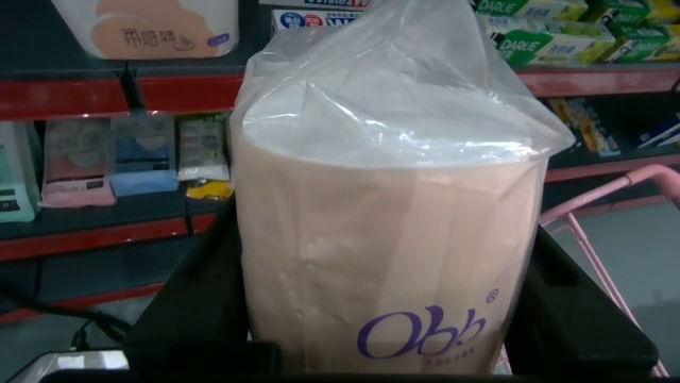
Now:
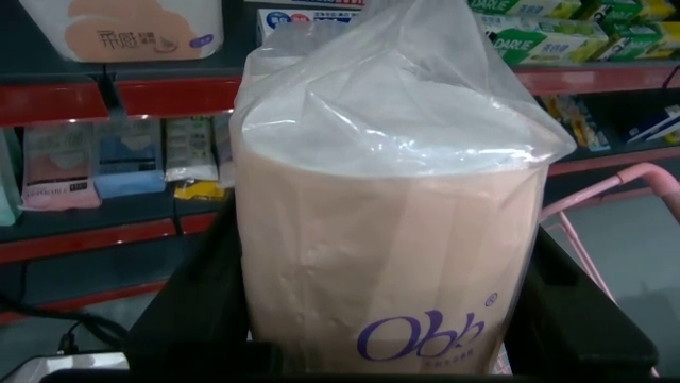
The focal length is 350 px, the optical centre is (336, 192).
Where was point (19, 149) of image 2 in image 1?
[40, 148]
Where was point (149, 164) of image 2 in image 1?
[162, 164]
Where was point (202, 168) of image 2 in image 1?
[214, 168]
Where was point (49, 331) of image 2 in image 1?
[62, 328]
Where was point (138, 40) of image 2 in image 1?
[159, 38]
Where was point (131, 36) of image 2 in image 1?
[152, 34]
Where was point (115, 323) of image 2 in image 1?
[125, 322]
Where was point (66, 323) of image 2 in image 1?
[78, 321]
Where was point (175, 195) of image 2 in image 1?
[187, 194]
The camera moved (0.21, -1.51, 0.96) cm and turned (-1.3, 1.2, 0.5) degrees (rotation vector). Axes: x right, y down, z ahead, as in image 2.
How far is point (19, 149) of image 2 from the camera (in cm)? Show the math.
In image 1: (40, 148)
Lens distortion: small
Without the rotation = (40, 148) rotated by (1.3, -1.2, -0.5) degrees = (26, 142)
Parallax in x = 26 - 19 = 7 px, too small to triangulate
Estimated depth ≈ 64.3 cm
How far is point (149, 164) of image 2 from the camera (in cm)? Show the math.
In image 1: (162, 164)
Lens distortion: small
Without the rotation = (162, 164) rotated by (1.3, -1.2, -0.5) degrees = (152, 157)
Parallax in y = 157 - 164 = -7 px, too small to triangulate
Estimated depth ≈ 69.3 cm
